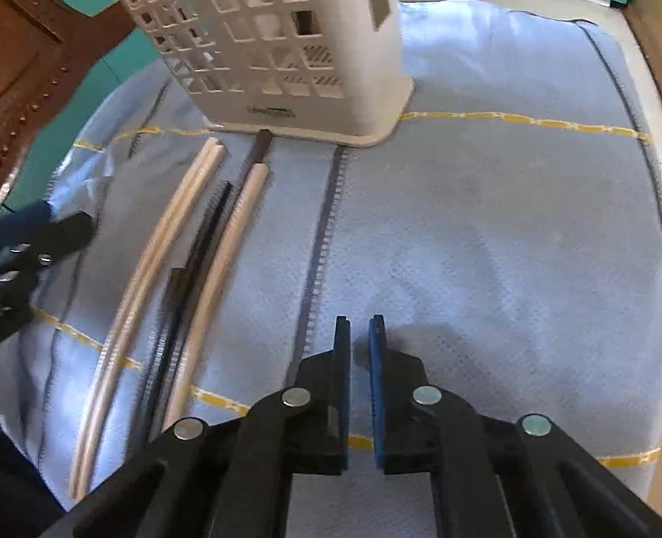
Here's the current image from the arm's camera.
Of the spot at pixel (x=515, y=399) and the spot at pixel (x=106, y=262), the more distant from the viewpoint is the spot at pixel (x=106, y=262).
The spot at pixel (x=84, y=192) and the spot at pixel (x=103, y=389) differ in depth, and the closer of them is the spot at pixel (x=103, y=389).
The distance from the spot at pixel (x=84, y=192) to the spot at pixel (x=387, y=156) is 19.9 cm.
The spot at pixel (x=537, y=89) has a depth from the camera of 13.2 cm.
Ranking the spot at pixel (x=124, y=149) and the spot at pixel (x=387, y=156) by depth, the farther comes out as the spot at pixel (x=124, y=149).
